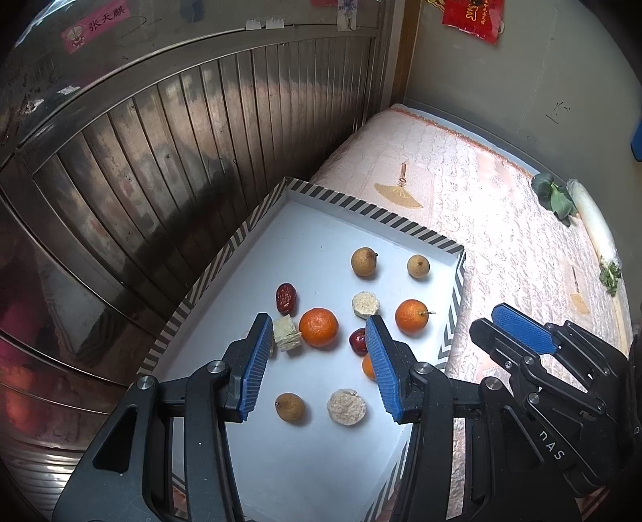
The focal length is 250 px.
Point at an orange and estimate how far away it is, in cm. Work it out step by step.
Position in the image: (317, 325)
Endpoints: (310, 309), (327, 344)
Span in pixels = sqrt((327 - 310)^2 + (344 - 309)^2) = 39 px
Real span ≈ 3.2 cm
Depth = focal length * real span / span in pixels = 250 * 3.2 / 39 = 20.5 cm
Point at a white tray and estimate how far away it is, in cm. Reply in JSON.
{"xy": [319, 470], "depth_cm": 15.2}
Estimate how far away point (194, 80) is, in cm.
14.2
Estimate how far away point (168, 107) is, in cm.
13.7
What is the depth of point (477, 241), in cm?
28.6
